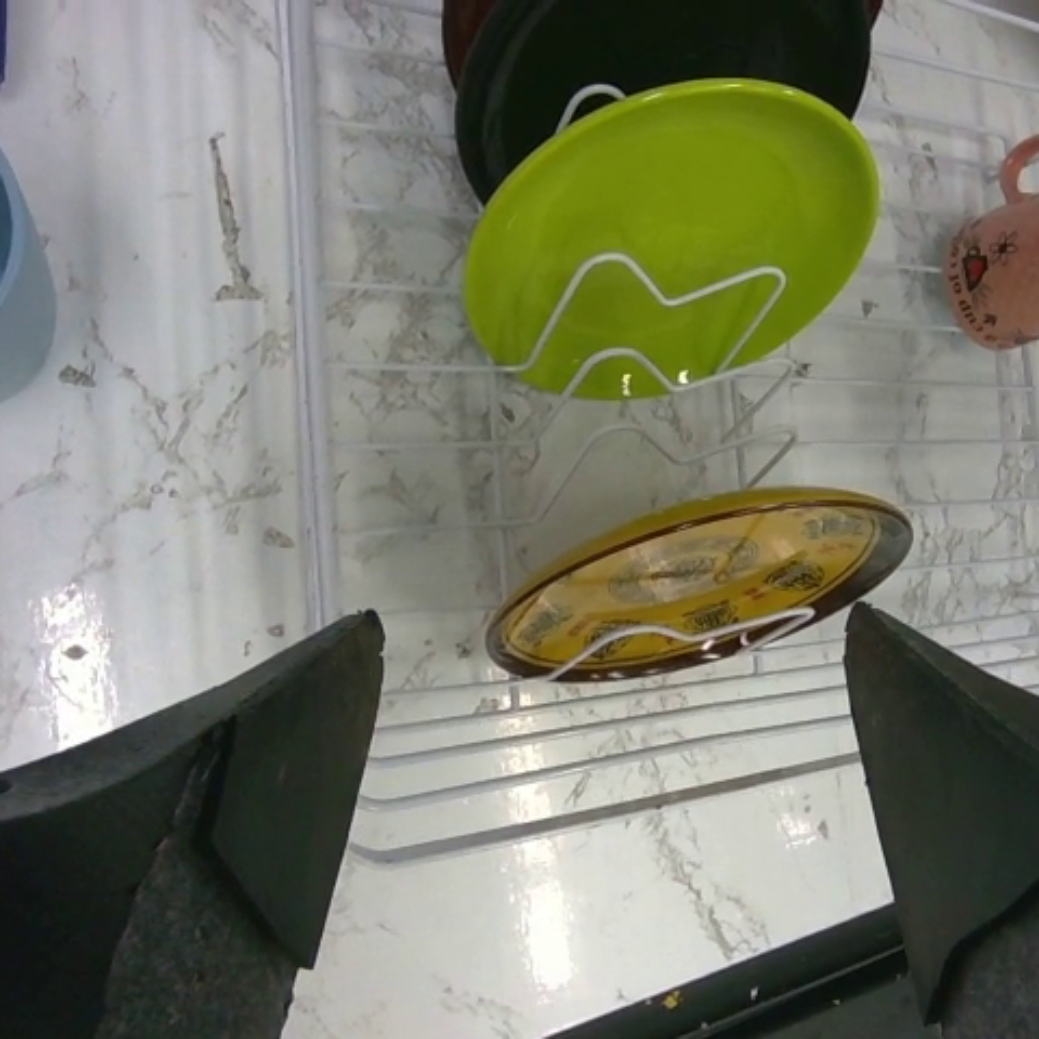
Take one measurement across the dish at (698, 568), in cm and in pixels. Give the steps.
Actual size ≈ 14.4 cm
Edge pixels: (487, 648), (904, 517)
Apparent size = √((904 - 487)² + (648 - 517)²) = 437 px
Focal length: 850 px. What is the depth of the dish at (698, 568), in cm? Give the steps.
Depth = focal length · actual size / apparent size = 850 · 14.4 / 437 = 28.0 cm
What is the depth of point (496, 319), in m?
0.30
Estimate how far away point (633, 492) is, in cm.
37.4
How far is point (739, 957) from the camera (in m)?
0.39
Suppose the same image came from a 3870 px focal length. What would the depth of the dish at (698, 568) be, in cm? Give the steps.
Depth = focal length · actual size / apparent size = 3870 · 14.4 / 437 = 127.5 cm
